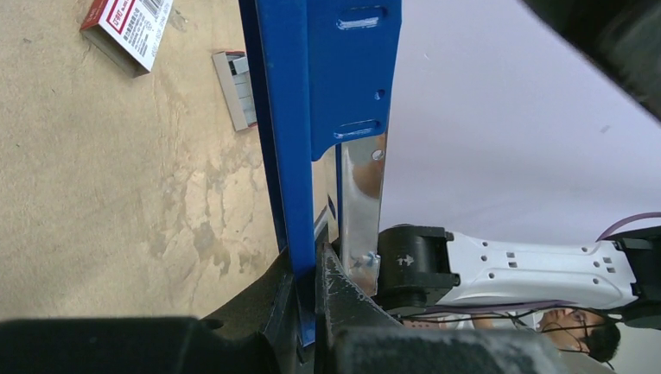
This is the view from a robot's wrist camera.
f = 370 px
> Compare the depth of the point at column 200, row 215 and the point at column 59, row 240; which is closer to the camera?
point at column 59, row 240
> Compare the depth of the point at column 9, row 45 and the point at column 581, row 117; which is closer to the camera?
point at column 9, row 45
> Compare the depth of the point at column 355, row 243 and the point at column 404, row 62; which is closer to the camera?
point at column 355, row 243
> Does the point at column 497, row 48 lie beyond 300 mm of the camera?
yes
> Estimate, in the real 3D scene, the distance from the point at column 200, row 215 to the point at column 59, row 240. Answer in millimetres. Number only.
105
